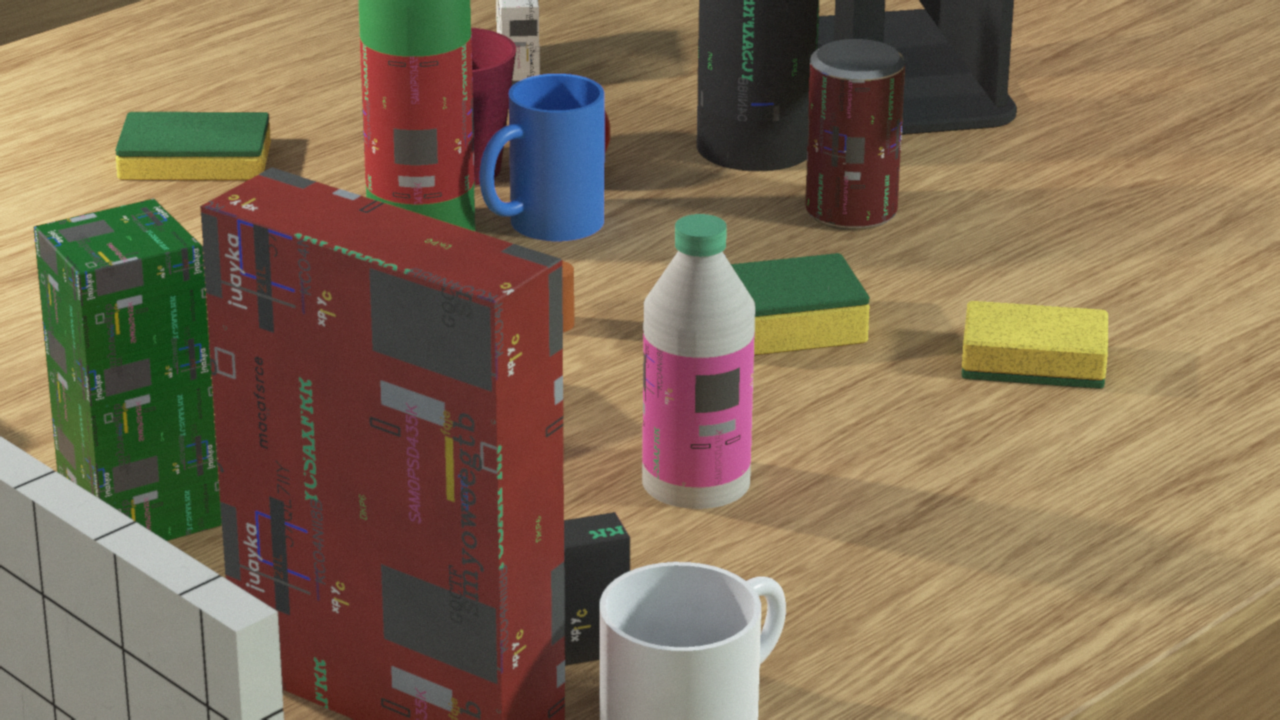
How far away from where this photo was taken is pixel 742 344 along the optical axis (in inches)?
71.63

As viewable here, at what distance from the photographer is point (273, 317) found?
1.57 meters

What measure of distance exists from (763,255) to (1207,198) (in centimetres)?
33.9

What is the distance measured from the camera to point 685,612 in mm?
1671

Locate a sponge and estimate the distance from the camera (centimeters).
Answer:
[805, 303], 201.9 centimeters

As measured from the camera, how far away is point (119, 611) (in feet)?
4.06

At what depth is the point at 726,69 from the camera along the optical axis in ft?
7.37

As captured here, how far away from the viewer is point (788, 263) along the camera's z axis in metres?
2.07

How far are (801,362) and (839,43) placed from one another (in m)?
0.28

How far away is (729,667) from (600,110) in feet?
2.12

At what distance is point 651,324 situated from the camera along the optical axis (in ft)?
5.96

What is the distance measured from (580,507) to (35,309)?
0.45 m

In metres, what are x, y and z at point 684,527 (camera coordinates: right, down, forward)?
(0.026, 0.100, 1.841)

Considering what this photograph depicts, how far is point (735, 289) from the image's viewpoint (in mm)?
1813

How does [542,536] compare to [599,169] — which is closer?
[542,536]

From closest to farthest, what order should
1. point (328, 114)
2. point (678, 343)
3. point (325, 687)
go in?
point (325, 687) < point (678, 343) < point (328, 114)

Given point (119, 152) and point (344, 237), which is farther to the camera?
point (119, 152)

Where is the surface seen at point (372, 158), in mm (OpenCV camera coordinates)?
(-184, -139, 2133)
